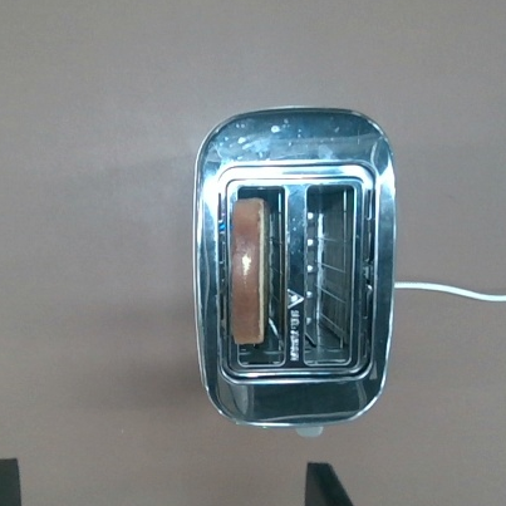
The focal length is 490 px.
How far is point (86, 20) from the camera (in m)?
0.518
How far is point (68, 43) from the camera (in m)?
0.522
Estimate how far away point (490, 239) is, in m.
0.544
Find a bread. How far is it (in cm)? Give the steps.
Pixel: (249, 219)
Edges: (248, 343), (250, 199)
Apparent size = sqrt((250 - 248)^2 + (343 - 199)^2) = 144 px
Actual size: about 10.1 cm
Depth = focal length * actual size / apparent size = 490 * 10.1 / 144 = 34.4 cm
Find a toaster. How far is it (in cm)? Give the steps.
Pixel: (295, 182)
Edges: (294, 108), (294, 426)
Apparent size = 426 - 108 = 318 px
Actual size: about 24.5 cm
Depth = focal length * actual size / apparent size = 490 * 24.5 / 318 = 37.8 cm
